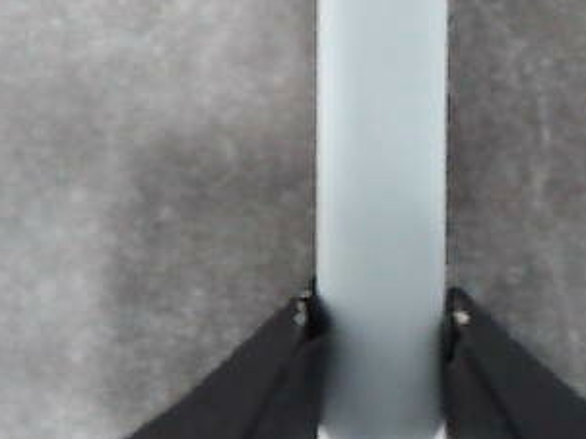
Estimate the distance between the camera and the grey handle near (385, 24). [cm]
11.1 centimetres.
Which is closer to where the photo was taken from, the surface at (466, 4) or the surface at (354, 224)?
The surface at (354, 224).
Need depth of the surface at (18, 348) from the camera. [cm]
14.1 centimetres.
